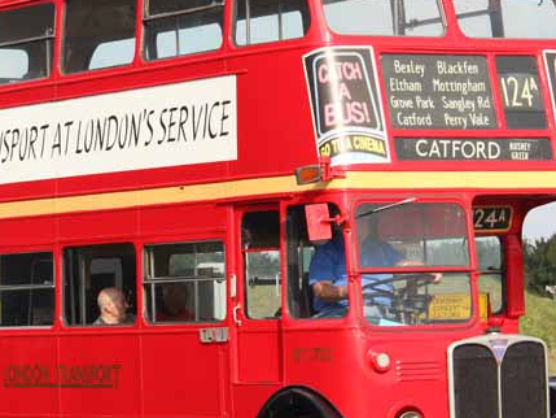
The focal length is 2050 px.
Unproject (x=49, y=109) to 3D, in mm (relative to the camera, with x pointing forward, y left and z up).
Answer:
(17353, 1932, 839)

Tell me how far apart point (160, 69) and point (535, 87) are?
3007mm

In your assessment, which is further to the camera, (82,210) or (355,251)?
(82,210)

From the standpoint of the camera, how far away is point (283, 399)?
14.8 meters

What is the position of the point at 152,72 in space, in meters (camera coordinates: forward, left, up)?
(16.23, 1.00, 1.08)

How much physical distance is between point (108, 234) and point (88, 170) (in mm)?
597

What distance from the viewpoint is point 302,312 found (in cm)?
1490

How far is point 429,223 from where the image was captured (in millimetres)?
14769

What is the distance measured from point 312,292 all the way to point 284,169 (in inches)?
36.3

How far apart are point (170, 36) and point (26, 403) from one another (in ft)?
12.0

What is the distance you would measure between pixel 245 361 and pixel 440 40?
2789mm

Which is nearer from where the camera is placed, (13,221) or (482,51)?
(482,51)

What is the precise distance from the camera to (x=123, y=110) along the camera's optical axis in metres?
16.5

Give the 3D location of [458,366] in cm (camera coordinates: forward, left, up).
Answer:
(1455, -128, -112)

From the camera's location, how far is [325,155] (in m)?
14.5

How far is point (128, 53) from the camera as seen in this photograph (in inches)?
651

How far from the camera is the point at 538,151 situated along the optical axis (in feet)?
49.6

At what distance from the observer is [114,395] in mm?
16663

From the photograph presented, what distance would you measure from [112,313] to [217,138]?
2.10 meters

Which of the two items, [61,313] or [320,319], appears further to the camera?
[61,313]

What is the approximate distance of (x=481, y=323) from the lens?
1503cm
